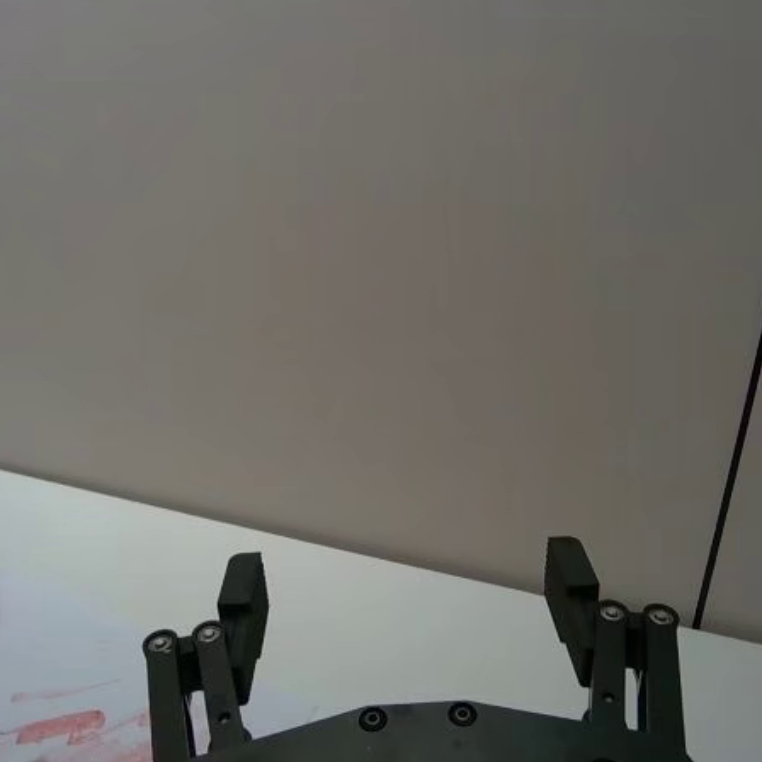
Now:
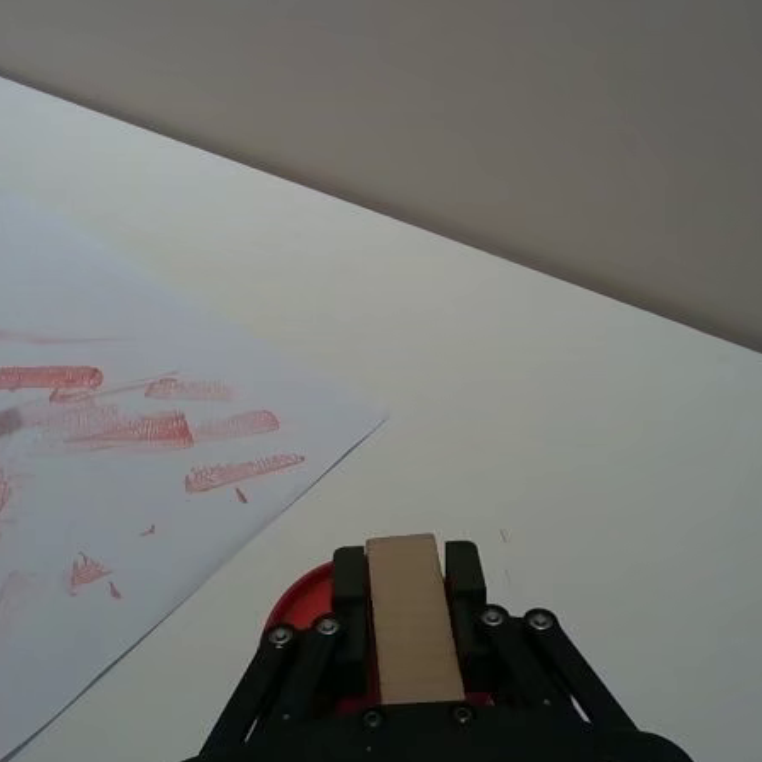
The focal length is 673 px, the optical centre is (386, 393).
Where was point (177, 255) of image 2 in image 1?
[145, 603]
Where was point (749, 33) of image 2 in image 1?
[501, 416]
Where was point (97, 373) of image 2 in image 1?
[100, 714]
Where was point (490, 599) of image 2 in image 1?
out of view
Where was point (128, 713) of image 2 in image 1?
out of view
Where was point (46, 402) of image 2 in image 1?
[65, 746]
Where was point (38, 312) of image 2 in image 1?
[46, 671]
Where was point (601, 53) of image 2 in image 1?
[421, 430]
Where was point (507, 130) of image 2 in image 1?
[373, 476]
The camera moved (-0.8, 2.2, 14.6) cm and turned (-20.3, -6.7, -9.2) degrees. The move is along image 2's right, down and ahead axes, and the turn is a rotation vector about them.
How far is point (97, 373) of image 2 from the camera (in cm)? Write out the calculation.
Match in image 1: (100, 714)
Lens distortion: small
Corrected for the turn = (100, 714) rotated by (20.3, 6.7, 9.2) degrees = (185, 411)
Parallax in x = 185 - 97 = 88 px
Pixels from centre = 185 - 386 = -201 px
Depth = (focal length · move right - pixels from centre · move ahead) / parallax = (673 · (-0.8) - (-201) · 14.6) / 88 = (-538.4 - (-2934.6)) / 88 = 2396.2 / 88 = 27.2 cm
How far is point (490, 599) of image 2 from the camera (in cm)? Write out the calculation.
Match in image 1: out of view, so can't triangulate
Depth by eye ≈ 22.0 cm
